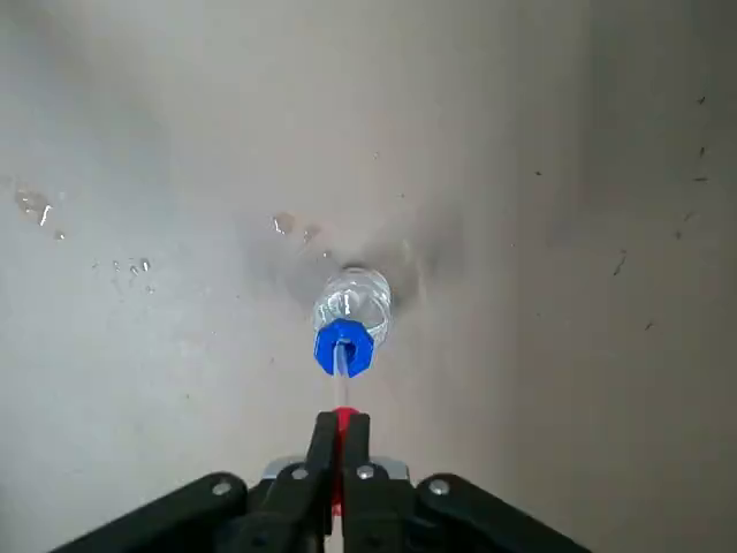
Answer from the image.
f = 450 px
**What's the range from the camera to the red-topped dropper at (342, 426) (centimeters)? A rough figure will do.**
14

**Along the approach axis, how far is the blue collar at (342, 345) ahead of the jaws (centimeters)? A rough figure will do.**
11

